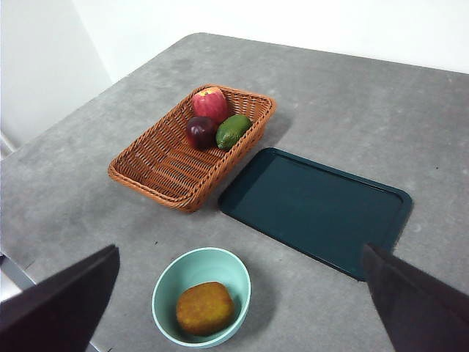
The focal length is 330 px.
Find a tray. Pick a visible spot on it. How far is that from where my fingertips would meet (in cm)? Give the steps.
Where the fingertips would meet: pixel (243, 254), depth ≈ 12.3 cm
Tray: pixel (315, 209), depth ≈ 50.8 cm
Forward = object depth − fingertip depth = 50.8 − 12.3 = 38.5 cm
Right of the fingertips ≈ 11.4 cm
Down from the fingertips ≈ 2.3 cm
Straight-line distance = √(forward² + right² + down²) = √(38.5² + 11.4² + 2.3²) = 40.2 cm
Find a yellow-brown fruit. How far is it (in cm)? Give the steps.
Pixel: (204, 309)
Edge pixels: (177, 321), (230, 297)
Size in pixels = √((230 − 177)² + (321 − 297)²) = 58 px
Real size ≈ 6.8 cm
Depth = focal length × real size / size in pixels = 330 × 6.8 / 58 = 38.7 cm
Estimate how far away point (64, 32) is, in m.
1.260
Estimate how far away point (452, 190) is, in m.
0.494
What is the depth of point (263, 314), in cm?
42.0
